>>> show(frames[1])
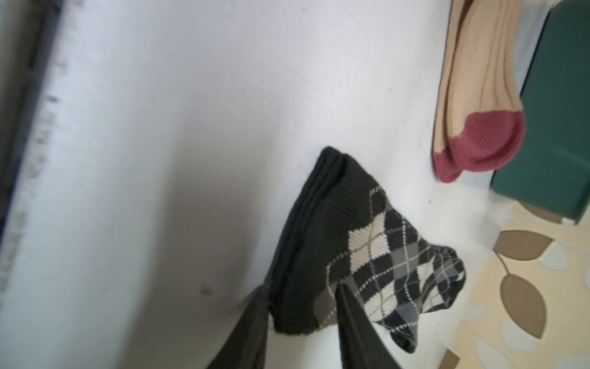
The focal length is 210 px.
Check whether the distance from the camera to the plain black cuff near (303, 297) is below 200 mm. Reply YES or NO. YES.
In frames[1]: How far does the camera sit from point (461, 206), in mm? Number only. 244
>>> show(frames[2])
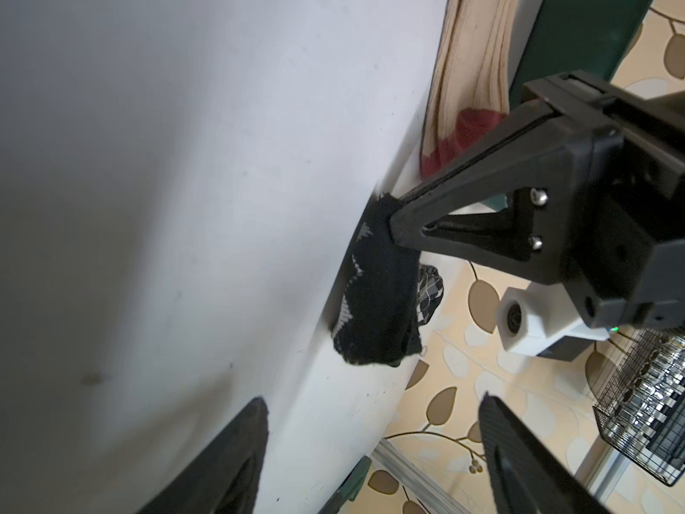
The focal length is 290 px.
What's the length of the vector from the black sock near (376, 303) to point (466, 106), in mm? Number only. 131
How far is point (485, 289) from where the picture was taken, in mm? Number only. 638
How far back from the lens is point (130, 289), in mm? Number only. 73
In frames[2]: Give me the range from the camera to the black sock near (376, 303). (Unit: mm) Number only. 136
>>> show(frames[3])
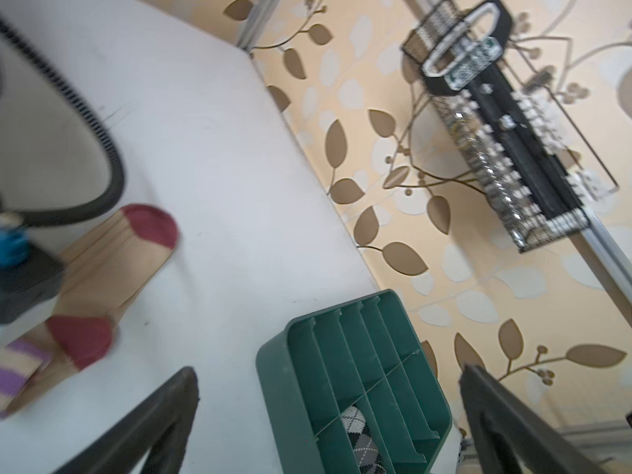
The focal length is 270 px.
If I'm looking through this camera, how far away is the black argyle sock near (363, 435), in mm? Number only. 345
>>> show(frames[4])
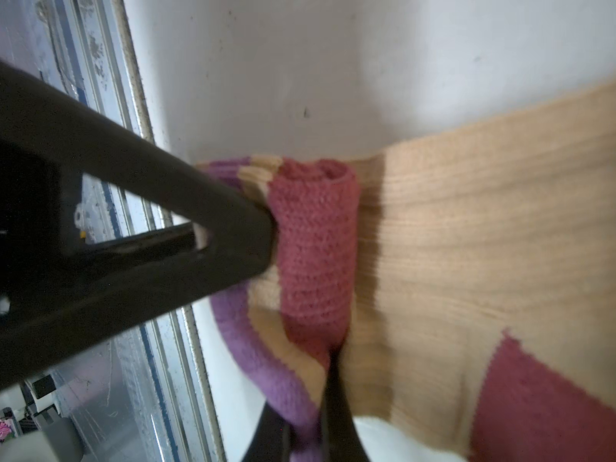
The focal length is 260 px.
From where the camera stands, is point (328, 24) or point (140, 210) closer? point (328, 24)
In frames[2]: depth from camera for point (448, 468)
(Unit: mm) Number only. 678
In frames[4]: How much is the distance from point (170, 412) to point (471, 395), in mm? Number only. 220
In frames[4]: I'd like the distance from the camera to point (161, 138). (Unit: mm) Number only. 138
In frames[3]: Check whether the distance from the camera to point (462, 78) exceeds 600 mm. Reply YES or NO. NO.
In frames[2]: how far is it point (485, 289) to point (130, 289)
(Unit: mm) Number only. 686
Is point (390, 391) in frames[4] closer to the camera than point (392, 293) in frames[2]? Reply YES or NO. YES.
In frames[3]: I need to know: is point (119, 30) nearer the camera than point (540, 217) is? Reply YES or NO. NO.
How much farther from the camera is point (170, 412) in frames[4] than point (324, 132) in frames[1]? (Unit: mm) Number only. 113
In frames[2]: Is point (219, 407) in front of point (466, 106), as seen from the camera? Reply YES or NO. YES.
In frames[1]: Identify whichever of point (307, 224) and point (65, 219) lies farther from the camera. point (307, 224)
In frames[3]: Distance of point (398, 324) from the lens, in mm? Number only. 513
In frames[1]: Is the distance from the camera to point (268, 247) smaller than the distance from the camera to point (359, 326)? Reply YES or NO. NO.
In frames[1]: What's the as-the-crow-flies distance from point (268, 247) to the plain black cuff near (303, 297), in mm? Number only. 33
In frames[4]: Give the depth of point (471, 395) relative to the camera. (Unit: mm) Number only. 76
